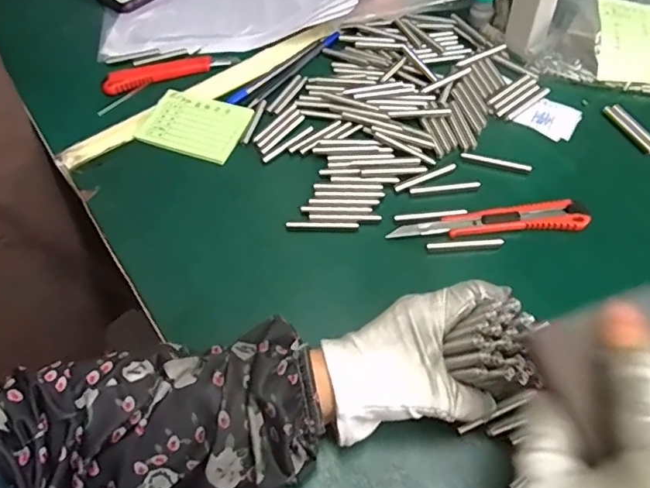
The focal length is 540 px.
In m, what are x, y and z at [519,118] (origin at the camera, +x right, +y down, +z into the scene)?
(0.181, -0.117, 0.491)

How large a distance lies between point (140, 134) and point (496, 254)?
0.340 m

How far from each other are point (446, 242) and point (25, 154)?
412mm

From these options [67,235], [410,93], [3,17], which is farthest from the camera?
[3,17]

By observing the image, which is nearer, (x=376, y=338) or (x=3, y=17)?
(x=376, y=338)

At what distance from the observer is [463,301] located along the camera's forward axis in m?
0.316

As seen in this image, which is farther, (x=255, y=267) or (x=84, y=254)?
(x=84, y=254)

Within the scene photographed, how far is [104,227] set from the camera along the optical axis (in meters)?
0.455

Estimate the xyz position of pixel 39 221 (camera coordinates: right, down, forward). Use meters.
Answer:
(-0.301, -0.025, 0.563)

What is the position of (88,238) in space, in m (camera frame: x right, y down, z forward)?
(-0.266, -0.008, 0.604)

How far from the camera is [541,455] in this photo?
9.15 inches

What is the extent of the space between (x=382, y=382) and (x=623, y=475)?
12.8 centimetres

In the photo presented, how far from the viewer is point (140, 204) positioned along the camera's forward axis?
0.466 metres

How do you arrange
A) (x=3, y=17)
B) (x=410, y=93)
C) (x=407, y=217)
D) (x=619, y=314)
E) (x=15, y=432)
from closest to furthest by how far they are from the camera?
(x=619, y=314)
(x=15, y=432)
(x=407, y=217)
(x=410, y=93)
(x=3, y=17)

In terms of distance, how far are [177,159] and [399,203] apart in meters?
0.209

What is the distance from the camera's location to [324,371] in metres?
0.316

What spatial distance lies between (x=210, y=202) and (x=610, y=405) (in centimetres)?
33.6

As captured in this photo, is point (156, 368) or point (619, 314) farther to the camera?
point (156, 368)

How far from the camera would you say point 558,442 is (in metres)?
0.235

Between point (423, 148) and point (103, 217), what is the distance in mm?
285

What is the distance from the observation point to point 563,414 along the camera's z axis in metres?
0.243

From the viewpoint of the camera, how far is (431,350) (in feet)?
1.012

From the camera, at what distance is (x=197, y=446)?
0.311 meters
